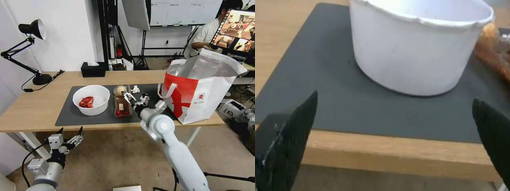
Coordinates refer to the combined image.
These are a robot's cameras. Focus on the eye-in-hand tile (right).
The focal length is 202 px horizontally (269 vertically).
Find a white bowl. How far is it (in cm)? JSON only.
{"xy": [416, 37], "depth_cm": 24.3}
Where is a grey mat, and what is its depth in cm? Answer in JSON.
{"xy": [316, 79], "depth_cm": 29.6}
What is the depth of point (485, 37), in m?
0.436
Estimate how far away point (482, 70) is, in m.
0.376
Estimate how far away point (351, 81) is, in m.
0.303
